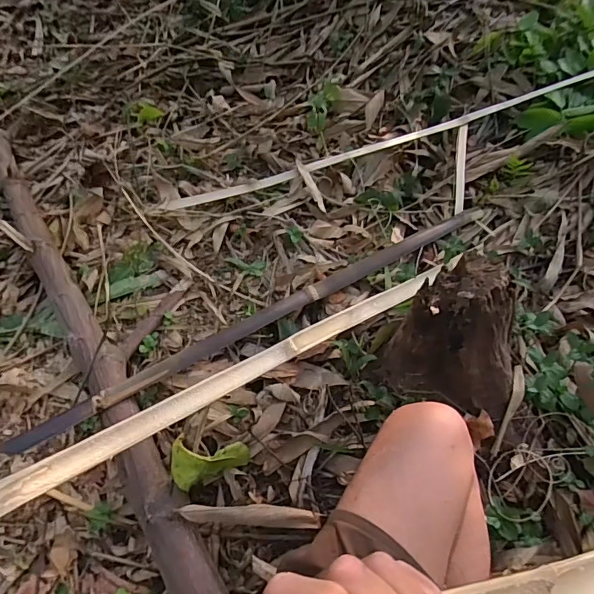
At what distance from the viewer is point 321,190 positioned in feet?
3.66

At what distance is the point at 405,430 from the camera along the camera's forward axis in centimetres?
53.3

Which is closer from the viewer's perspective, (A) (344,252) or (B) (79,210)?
(A) (344,252)

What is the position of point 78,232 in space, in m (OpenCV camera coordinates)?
(-0.494, -0.144, 1.079)

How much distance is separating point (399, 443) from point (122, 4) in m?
1.93

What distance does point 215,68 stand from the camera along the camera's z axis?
1.44 metres

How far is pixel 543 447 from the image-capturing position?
27.65 inches

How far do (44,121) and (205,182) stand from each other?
593 millimetres

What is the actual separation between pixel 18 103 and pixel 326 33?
3.098 ft

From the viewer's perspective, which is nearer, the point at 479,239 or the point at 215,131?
the point at 479,239

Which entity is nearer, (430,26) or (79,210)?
(79,210)

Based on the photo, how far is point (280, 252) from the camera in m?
0.99

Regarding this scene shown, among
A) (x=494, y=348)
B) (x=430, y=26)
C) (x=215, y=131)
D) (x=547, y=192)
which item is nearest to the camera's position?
(x=494, y=348)

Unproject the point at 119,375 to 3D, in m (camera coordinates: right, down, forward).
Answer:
(-0.302, 0.135, 0.797)

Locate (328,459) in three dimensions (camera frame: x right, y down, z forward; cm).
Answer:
(4.8, 25.1, 70.3)

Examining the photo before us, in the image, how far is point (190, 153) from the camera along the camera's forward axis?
1220mm

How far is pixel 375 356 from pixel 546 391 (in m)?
0.26

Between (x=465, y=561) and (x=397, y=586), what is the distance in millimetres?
370

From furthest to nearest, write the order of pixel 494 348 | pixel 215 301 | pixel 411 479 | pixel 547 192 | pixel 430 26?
pixel 430 26
pixel 547 192
pixel 215 301
pixel 494 348
pixel 411 479

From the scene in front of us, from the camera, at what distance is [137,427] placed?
1.958 ft

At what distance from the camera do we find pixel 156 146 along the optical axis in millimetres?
1233

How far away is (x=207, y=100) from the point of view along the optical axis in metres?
1.39

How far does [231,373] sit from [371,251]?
47.0 centimetres
